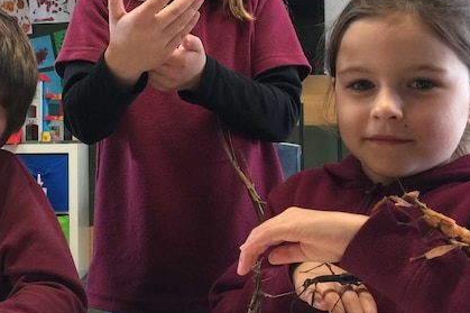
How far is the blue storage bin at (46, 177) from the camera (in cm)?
327.3
